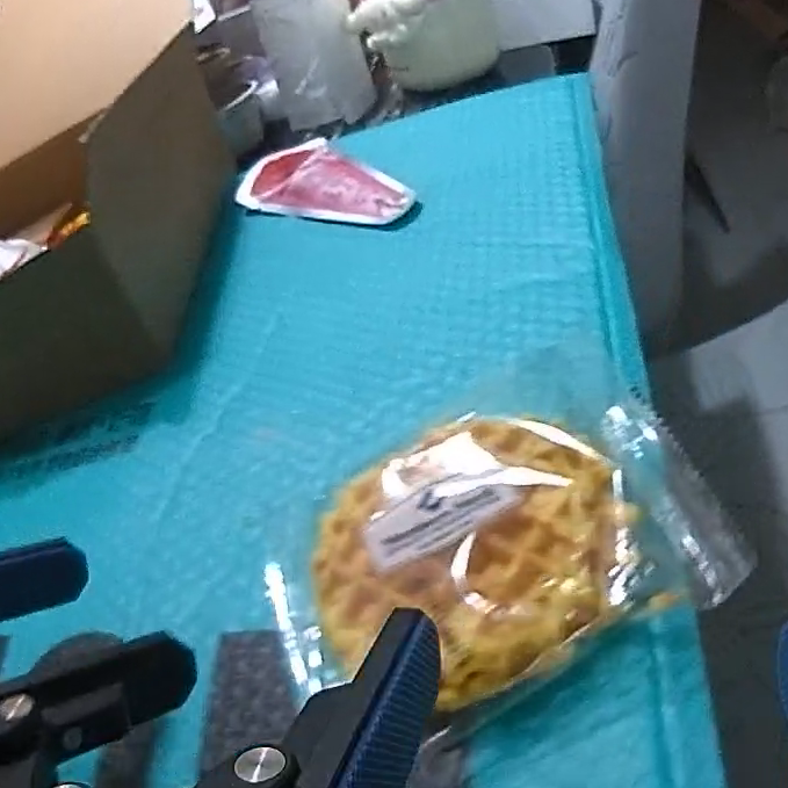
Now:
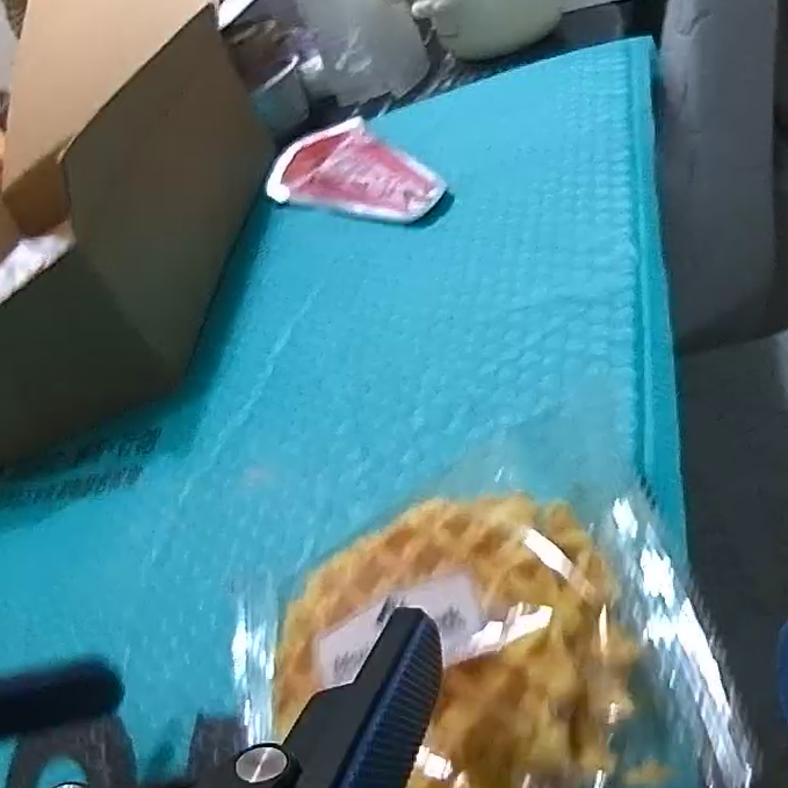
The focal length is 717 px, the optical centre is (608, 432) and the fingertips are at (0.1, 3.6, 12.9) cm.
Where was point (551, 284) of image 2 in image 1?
[523, 272]
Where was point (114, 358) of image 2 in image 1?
[109, 338]
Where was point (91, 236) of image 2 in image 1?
[99, 218]
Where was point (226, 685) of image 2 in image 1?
[252, 602]
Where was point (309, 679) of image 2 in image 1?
[355, 564]
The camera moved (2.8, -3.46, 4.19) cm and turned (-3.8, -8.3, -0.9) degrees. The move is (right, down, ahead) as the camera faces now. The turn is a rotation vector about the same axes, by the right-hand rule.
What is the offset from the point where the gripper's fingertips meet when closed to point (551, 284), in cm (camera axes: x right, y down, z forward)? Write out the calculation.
Same point in image 1: (523, 272)
Lens distortion: small
Corrected for the turn = (523, 272) rotated by (3.8, 8.3, 0.9) degrees = (630, 222)
Disparity in x = 630 − 551 = 79 px
Pixels from centre = 630 − 608 = 22 px
Depth = (focal length × move right − pixels from centre × move ahead) / disparity = (717 × 2.8 − 22 × 4.19) / 79 = (2007.6 − 92.18) / 79 = 1915.42 / 79 = 24.2 cm
Right of the camera = (x − centre x) × depth / focal length = (551 − 608) × 24.2 / 717 = -1.9 cm
Down from the camera = (y − centre y) × depth / focal length = (284 − 432) × 24.2 / 717 = -5.0 cm
Offset = (right, down, depth) − fingertips = (-1.9, -5.0, 24.2) − (0.1, 3.6, 12.9) = (-2.0, -8.6, 11.3) cm
Between the fingers? no
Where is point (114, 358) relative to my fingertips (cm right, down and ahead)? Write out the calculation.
Same point in image 1: (109, 338)
Lens distortion: large, but it has little effect on this depth
Corrected for the turn = (109, 338) rotated by (3.8, 8.3, 0.9) degrees = (247, 292)
Disparity in x = 247 − 114 = 133 px
Pixels from centre = 247 − 608 = -361 px
Depth = (focal length × move right − pixels from centre × move ahead) / disparity = (717 × 2.8 − (-361) × 4.19) / 133 = (2007.6 − (-1512.59)) / 133 = 3520.19 / 133 = 26.5 cm
Right of the camera ≈ -22.2 cm
Down from the camera ≈ -3.3 cm
Offset = (right, down, depth) − fingertips = (-22.2, -3.3, 26.5) − (0.1, 3.6, 12.9) = (-22.3, -6.9, 13.6) cm
Between the fingers? no
